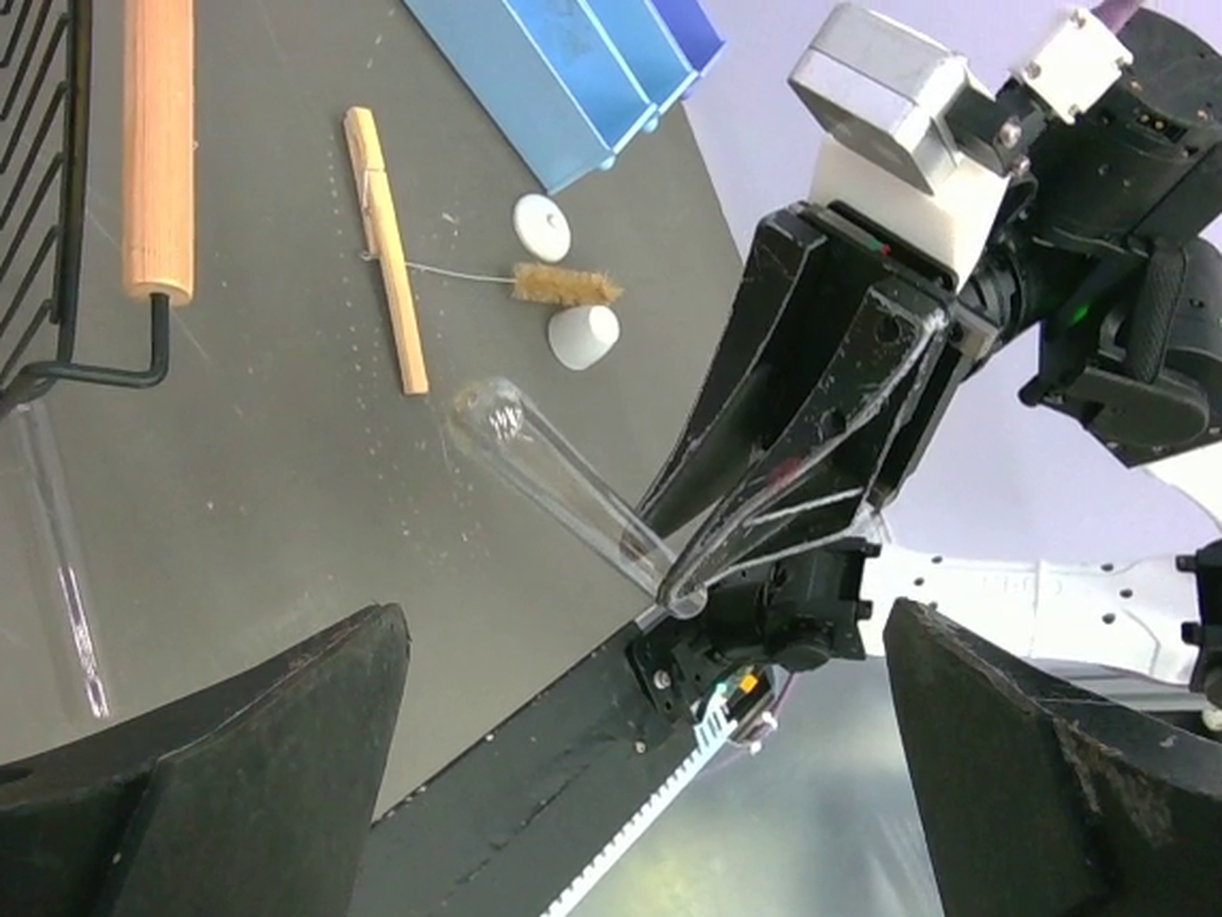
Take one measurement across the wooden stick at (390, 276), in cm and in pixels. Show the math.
Physical span ~ 17.7 cm
Opposite edges: (357, 107), (414, 392)
Span in pixels = sqrt((414 - 357)**2 + (392 - 107)**2) = 291 px
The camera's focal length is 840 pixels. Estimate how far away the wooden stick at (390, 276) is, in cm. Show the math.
Distance = focal length * physical span / span in pixels = 840 * 17.7 / 291 = 51.1 cm
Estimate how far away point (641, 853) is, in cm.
58.7
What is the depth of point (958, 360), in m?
0.252
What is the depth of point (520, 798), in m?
0.523
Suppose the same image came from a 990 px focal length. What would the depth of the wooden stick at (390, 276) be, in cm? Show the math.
Distance = focal length * physical span / span in pixels = 990 * 17.7 / 291 = 60.2 cm
